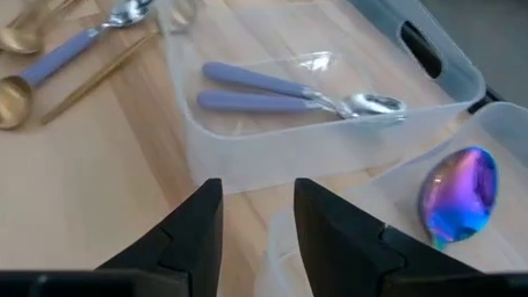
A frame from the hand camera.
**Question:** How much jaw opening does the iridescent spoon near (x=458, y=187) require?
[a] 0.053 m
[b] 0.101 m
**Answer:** [a]

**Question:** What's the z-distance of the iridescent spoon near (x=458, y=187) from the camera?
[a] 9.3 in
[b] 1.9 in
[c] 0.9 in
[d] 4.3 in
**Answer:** [a]

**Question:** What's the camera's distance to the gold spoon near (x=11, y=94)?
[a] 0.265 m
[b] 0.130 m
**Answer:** [a]

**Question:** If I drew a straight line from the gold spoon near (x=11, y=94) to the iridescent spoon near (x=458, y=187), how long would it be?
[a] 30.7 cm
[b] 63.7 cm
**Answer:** [a]

